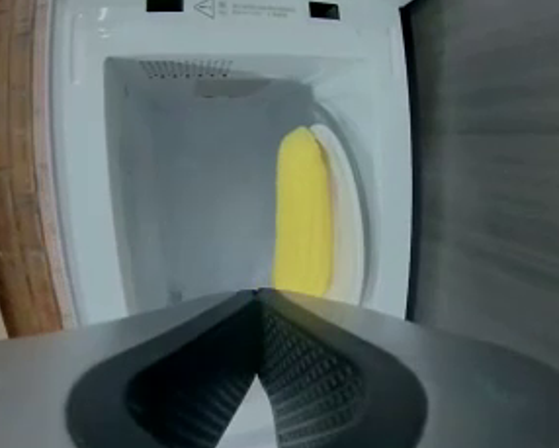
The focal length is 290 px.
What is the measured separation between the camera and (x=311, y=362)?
8.8cm

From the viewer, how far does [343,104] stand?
0.217 metres

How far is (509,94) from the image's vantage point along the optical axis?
13.2 centimetres

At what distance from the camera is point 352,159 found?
21.6cm

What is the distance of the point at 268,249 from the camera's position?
45.4 cm

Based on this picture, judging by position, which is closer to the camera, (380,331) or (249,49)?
(380,331)

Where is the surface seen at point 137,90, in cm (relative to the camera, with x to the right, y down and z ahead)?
(-12.3, -11.1, 21.9)

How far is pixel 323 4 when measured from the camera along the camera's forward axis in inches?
6.23

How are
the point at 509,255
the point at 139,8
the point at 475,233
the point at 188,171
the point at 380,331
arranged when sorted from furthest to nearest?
the point at 188,171, the point at 475,233, the point at 509,255, the point at 139,8, the point at 380,331

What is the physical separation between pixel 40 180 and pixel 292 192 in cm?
59.9

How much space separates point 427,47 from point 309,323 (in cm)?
20.1

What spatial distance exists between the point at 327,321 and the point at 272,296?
0.025 meters

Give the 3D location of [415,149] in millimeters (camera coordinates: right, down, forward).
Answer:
(107, -54, 215)

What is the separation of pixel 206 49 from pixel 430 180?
18.1 cm

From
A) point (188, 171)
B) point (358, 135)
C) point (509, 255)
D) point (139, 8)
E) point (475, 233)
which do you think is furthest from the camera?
point (188, 171)

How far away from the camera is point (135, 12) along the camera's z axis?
0.126m

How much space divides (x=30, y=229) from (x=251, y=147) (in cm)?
55.6

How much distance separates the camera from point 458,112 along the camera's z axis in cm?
16.9

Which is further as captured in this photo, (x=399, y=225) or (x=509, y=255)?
(x=399, y=225)

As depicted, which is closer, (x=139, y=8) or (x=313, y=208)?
(x=139, y=8)

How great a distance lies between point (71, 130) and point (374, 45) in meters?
0.201

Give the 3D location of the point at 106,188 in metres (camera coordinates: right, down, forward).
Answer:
(-0.097, -0.016, 0.150)

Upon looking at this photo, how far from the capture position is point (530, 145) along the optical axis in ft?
0.424
